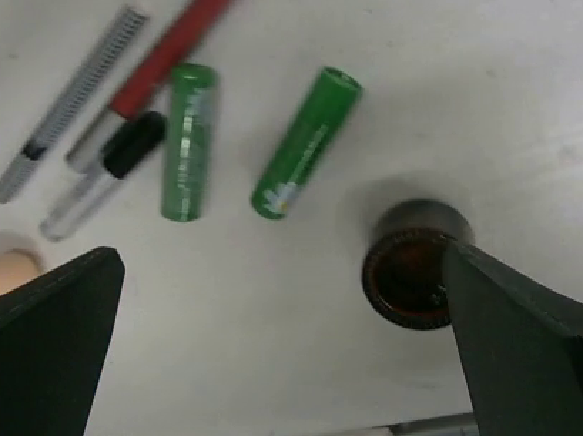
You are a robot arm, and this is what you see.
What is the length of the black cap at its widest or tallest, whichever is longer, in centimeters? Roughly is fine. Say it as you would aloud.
four centimetres

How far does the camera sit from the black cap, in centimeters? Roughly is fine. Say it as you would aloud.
twenty-five centimetres

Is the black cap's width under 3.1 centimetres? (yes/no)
yes

